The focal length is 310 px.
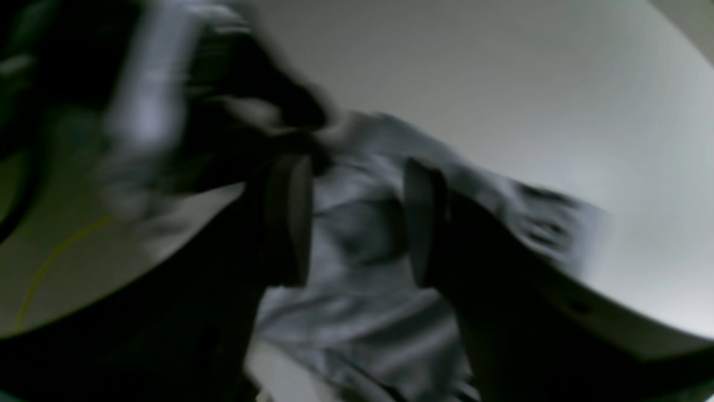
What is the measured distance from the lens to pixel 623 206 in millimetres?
248

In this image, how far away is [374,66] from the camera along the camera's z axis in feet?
0.87

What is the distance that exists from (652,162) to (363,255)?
25.9cm

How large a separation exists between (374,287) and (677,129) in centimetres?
30.0

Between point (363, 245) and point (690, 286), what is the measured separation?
260 millimetres

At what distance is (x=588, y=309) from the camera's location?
51mm

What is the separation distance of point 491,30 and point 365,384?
1.040 ft

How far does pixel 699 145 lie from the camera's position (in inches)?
10.30

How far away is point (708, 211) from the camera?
0.814 feet

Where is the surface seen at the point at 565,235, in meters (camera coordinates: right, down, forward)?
(0.168, 0.027, 0.246)

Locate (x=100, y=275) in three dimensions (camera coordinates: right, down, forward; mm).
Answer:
(-193, 55, 228)

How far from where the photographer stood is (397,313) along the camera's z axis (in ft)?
0.76

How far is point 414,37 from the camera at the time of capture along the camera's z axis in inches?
10.74

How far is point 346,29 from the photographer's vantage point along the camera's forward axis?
272 millimetres

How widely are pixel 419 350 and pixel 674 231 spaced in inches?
8.99

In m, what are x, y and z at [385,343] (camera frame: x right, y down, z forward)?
(0.021, 0.107, 0.230)

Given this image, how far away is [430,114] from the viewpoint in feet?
0.85

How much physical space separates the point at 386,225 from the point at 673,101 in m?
0.28
